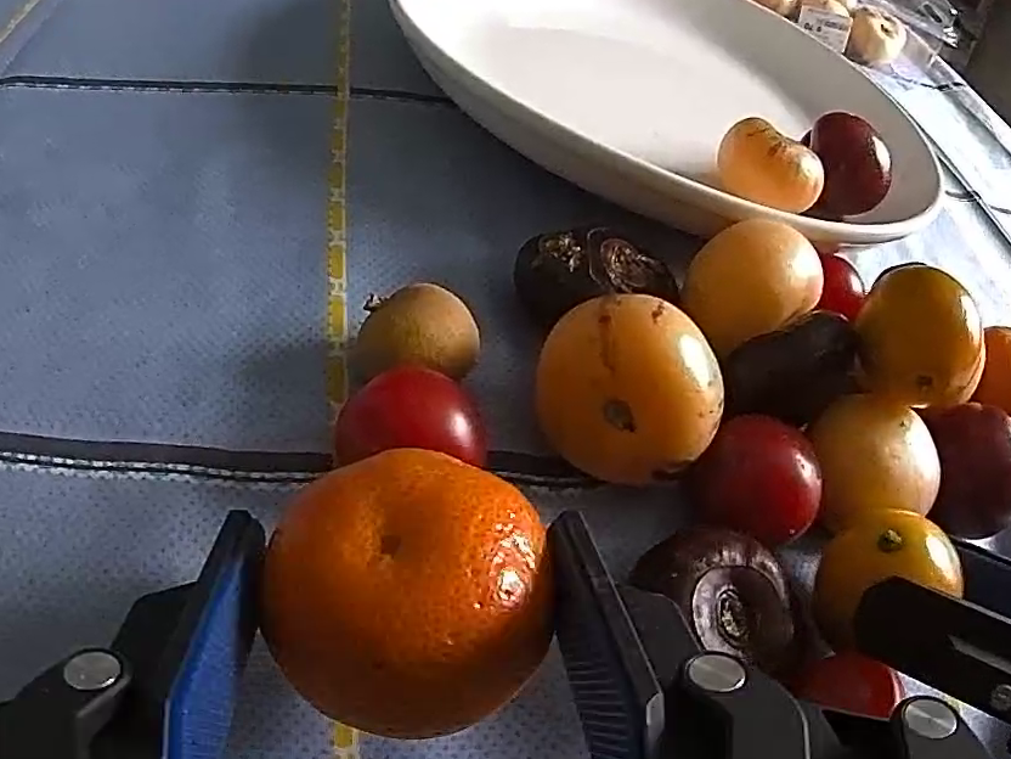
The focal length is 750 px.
[request] If the dark fruit located at (757, 479) and the tangerine located at (406, 578) are sorted by x with reverse=True, which ends up last, the dark fruit located at (757, 479) or the tangerine located at (406, 578)?
[reply] the tangerine
[request] If the rule is 'grab the tangerine located at (406, 578) unless it is farther from the camera than the dark fruit located at (757, 479)', should the tangerine located at (406, 578) be grabbed?
[reply] yes
[request] If the tangerine located at (406, 578) is to end up where the dark fruit located at (757, 479) is now, must it go left or right in the camera view?
[reply] right
[request] If the two objects were actually the same size, which would look smaller in the image, the tangerine located at (406, 578) or the dark fruit located at (757, 479)?
[reply] the dark fruit
